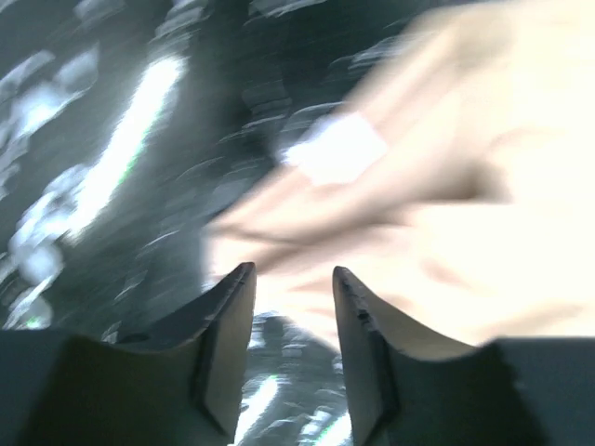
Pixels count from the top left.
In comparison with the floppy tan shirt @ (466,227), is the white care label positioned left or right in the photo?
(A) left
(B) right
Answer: A
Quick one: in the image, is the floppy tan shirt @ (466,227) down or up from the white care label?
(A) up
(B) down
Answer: B
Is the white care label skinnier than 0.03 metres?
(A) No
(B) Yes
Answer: A
